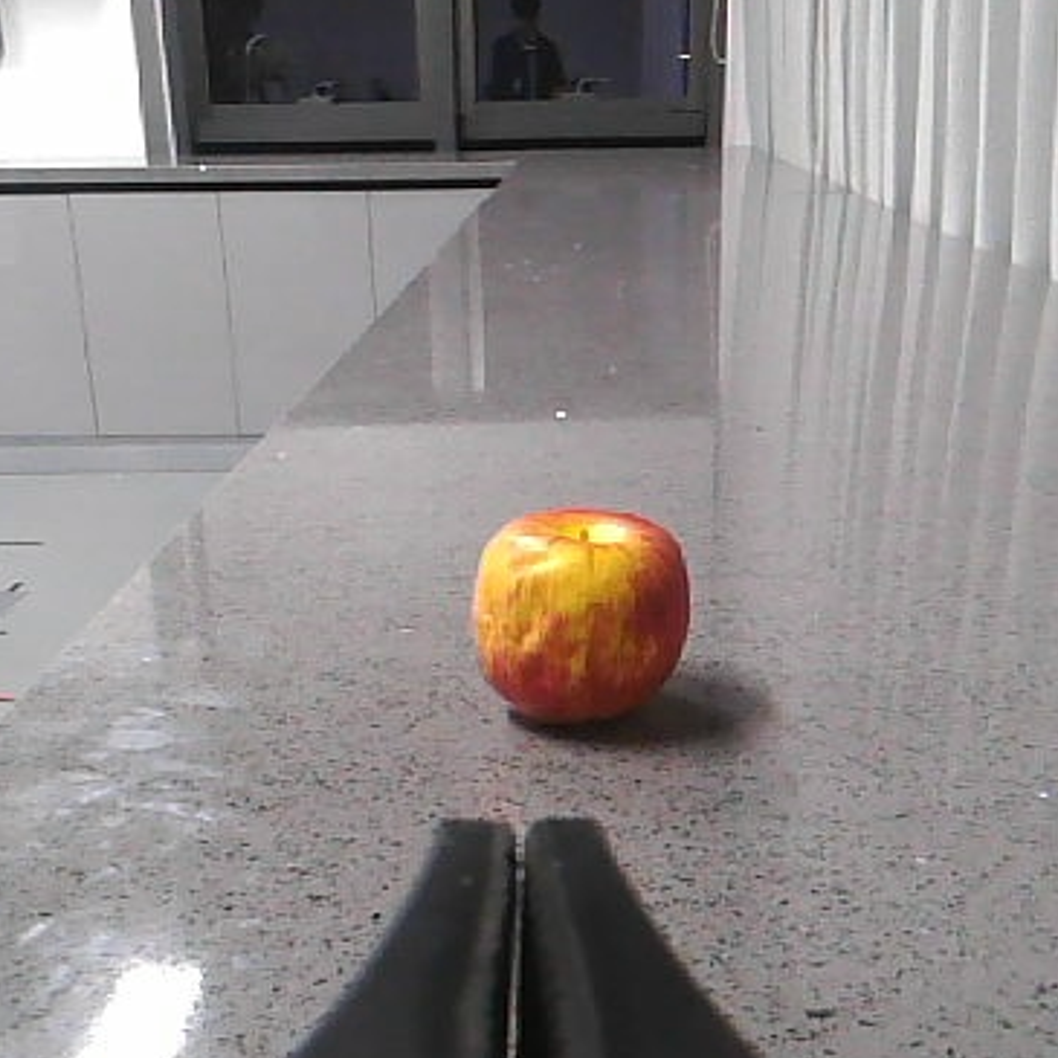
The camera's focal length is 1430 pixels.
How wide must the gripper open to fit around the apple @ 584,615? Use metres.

0.069 metres

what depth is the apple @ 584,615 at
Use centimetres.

43.7 centimetres

